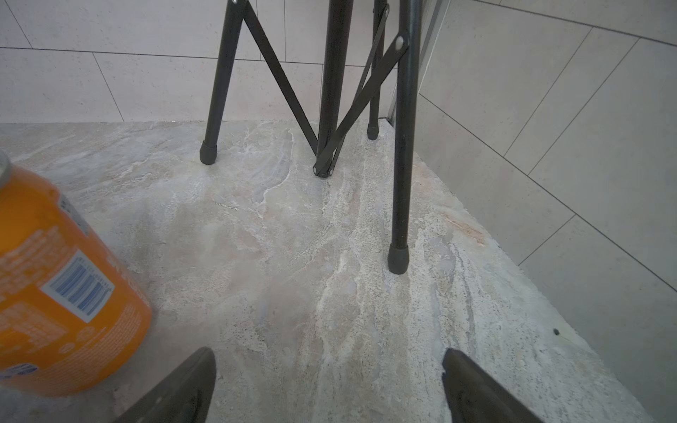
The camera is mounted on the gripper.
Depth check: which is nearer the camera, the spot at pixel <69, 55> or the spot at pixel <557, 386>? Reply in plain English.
When the spot at pixel <69, 55> and the spot at pixel <557, 386> are compared by distance to the camera, the closer is the spot at pixel <557, 386>.
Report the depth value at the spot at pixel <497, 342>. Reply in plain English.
From where the picture was taken, the spot at pixel <497, 342> is about 18.4 cm away.
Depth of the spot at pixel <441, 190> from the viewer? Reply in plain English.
The range from the camera to the spot at pixel <441, 190> is 31.1 cm.
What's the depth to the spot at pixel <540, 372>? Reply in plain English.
The distance between the lens and the spot at pixel <540, 372> is 17.3 cm.
